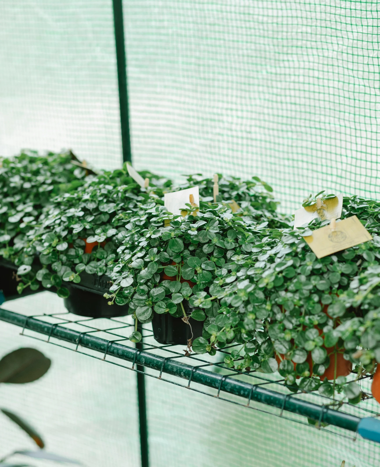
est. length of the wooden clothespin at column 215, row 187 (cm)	4.8
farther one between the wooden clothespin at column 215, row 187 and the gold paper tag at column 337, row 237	wooden clothespin
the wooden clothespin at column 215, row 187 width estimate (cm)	0.9
